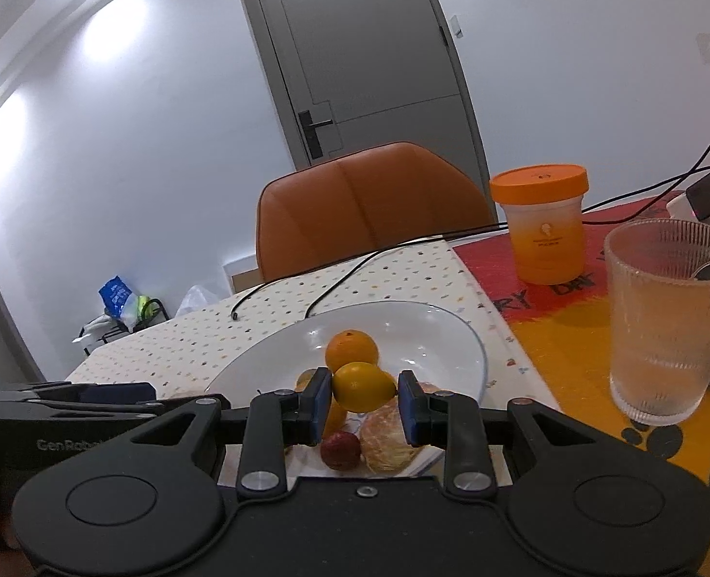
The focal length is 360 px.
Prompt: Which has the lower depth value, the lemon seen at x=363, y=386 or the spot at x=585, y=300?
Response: The lemon seen at x=363, y=386

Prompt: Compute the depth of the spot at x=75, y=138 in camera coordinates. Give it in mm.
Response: About 1514 millimeters

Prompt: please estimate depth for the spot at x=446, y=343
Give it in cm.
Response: About 24.6 centimeters

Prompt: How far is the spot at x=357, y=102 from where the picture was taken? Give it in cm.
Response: About 152.1 centimeters

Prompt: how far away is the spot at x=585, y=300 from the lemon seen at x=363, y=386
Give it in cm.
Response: About 25.6 centimeters

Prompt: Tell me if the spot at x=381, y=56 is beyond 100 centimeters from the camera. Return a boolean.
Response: True

